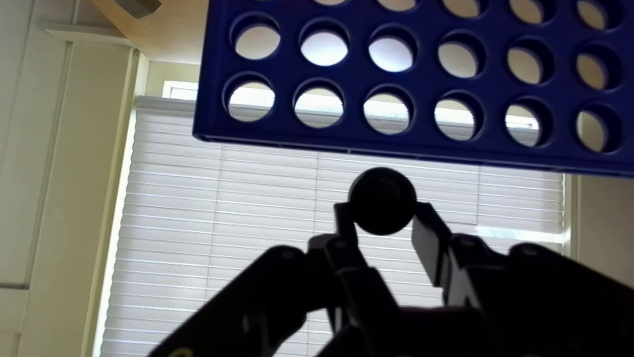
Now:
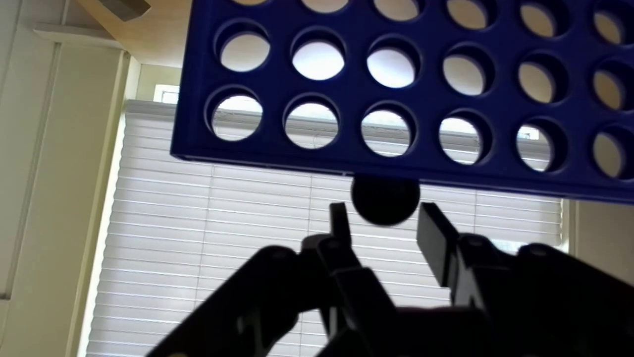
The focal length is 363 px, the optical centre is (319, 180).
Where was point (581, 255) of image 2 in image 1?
[582, 244]
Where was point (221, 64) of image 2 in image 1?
[236, 53]
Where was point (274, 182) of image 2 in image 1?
[281, 174]
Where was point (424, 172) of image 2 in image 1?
[422, 148]
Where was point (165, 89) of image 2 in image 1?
[173, 85]
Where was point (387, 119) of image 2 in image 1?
[389, 112]
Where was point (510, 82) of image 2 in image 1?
[500, 65]
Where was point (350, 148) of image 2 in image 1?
[354, 127]
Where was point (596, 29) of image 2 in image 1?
[579, 16]
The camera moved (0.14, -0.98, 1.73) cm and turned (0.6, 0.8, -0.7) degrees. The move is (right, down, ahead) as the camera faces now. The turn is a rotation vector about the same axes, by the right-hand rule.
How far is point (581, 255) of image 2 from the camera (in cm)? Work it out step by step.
Same point in image 1: (582, 244)
Lens distortion: small
Corrected for the turn = (582, 244) rotated by (-0.6, -0.8, 0.7) degrees = (574, 250)
Disparity in x = 574 - 581 = -7 px, too small to triangulate
Depth ≈ 70.6 cm
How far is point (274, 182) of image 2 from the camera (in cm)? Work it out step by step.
Same point in image 1: (281, 174)
Lens distortion: small
Corrected for the turn = (281, 174) rotated by (-0.6, -0.8, 0.7) degrees = (276, 177)
Disparity in y = 177 - 182 = -5 px, too small to triangulate
Depth ≈ 70.0 cm
